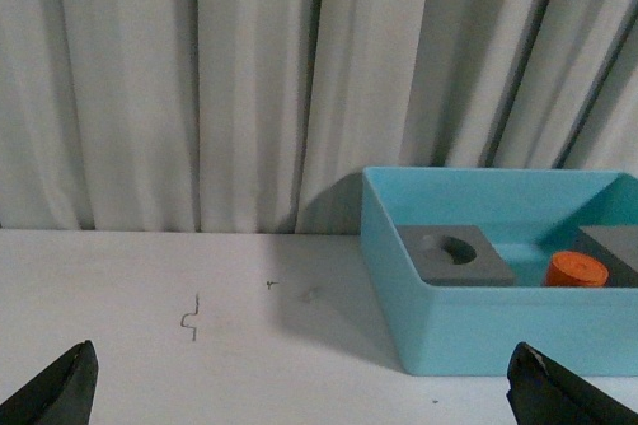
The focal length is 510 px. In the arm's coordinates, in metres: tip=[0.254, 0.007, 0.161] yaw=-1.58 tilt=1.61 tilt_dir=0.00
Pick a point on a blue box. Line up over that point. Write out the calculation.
Blue box: at (451, 330)
Where the gripper would land: below the image
Error right in the image ≈ 0.166 m
Error up in the image ≈ 0.251 m
Image right, in the arm's axes = (cos(yaw), sin(yaw)) = (cos(-1.58), sin(-1.58)) = (-0.009, -1.000)
Image up, in the arm's axes = (-sin(yaw), cos(yaw)) = (1.000, -0.009)
Move = error right * image right + error up * image up = 0.166 * (-0.009, -1.000) + 0.251 * (1.000, -0.009) = (0.250, -0.168) m
Goal = tip + move = (0.254, 0.007) + (0.250, -0.168) = (0.504, -0.161) m
Length of the move = sqrt(0.250^2 + (-0.168)^2) = 0.301 m
Lined up to begin with (within 0.02 m)? 0.301 >= 0.02, so no
